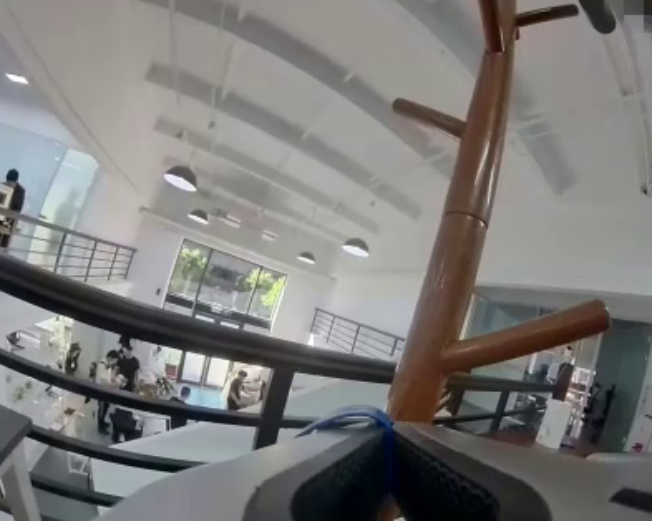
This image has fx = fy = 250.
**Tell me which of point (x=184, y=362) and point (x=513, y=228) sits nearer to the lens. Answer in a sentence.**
Point (x=513, y=228) is in front.

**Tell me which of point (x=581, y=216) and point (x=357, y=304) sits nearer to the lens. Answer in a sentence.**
Point (x=581, y=216) is in front.

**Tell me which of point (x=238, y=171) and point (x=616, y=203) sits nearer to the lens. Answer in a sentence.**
Point (x=616, y=203) is in front.

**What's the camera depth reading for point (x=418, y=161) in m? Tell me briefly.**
Close to 3.51 metres.

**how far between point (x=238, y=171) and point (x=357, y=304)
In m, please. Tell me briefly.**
About 3.69 metres, straight-line.

